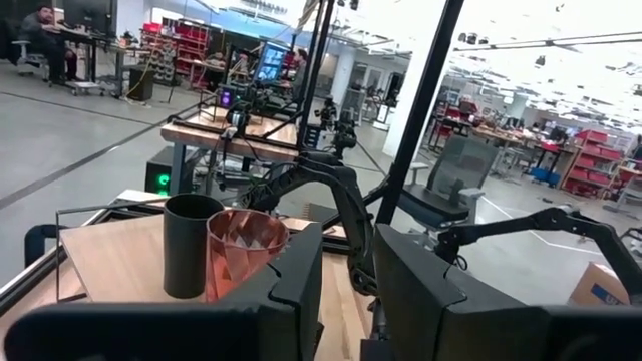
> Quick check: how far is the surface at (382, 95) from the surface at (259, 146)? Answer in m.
4.253 meters or so.
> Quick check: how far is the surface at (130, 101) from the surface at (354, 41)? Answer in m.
3.968 meters or so.
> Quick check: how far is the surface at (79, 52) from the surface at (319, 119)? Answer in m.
4.839 meters or so.
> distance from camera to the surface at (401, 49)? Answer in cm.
Roughly 541.4 centimeters.
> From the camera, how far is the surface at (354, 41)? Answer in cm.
Somewhere near 549.3 centimeters.
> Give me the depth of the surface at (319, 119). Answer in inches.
114.3 inches, roughly.
